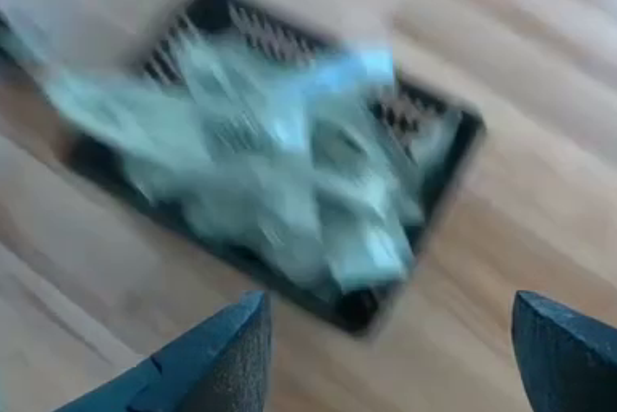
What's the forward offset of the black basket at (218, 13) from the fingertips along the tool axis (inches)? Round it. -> 7 inches
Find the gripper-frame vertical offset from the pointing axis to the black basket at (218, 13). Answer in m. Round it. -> up: 0.06 metres
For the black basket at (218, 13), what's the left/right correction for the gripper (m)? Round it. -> left: 0.08 metres
